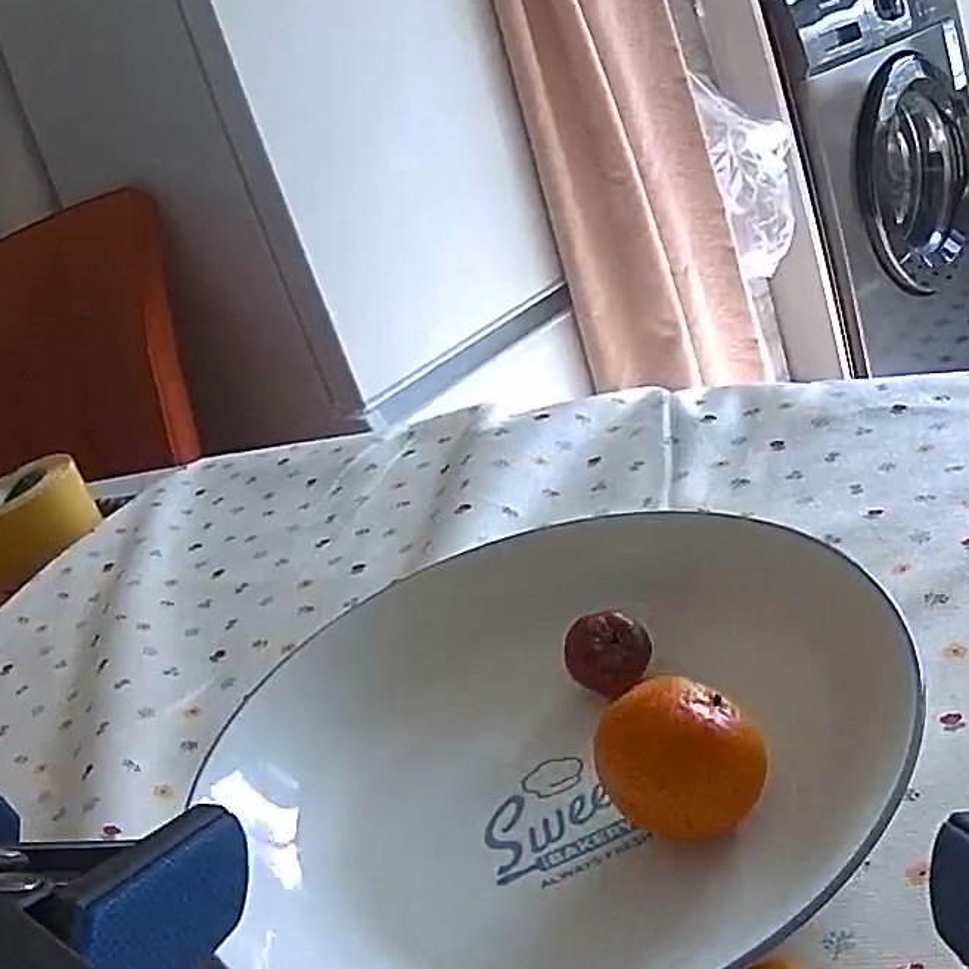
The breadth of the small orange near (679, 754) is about 0.04 m.
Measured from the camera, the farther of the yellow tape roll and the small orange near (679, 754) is the yellow tape roll.
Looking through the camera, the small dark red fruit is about 0.34 m away.
